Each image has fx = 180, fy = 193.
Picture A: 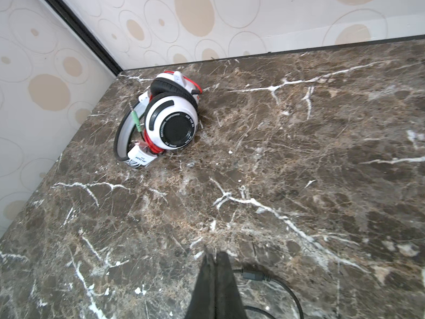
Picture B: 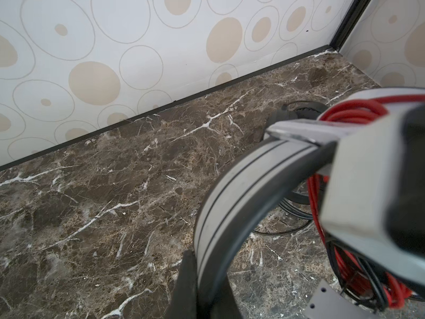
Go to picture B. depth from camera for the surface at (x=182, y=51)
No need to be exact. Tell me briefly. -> It's 17 inches away.
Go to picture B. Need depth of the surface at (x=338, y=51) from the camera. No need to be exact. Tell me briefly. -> Somewhere near 26 inches.
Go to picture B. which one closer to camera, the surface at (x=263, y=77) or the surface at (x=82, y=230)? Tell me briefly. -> The surface at (x=82, y=230) is the nearer one.
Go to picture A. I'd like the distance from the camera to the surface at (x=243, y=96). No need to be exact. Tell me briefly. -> The surface at (x=243, y=96) sits about 15 inches away.
